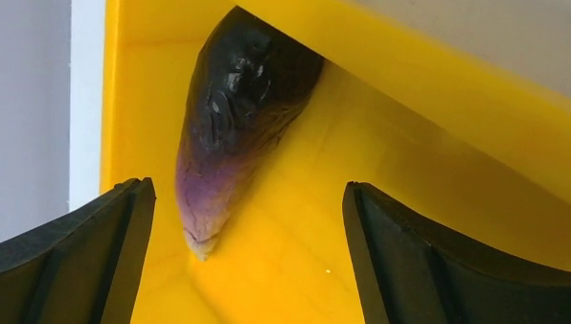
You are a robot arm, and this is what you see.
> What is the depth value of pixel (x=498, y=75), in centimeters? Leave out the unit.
7.5
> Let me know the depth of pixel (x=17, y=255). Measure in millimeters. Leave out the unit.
75
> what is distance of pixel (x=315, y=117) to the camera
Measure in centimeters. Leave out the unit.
17.6
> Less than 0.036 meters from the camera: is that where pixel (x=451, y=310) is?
Nope.
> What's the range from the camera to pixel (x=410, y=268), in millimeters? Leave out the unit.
93
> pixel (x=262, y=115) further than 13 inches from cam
Nope.
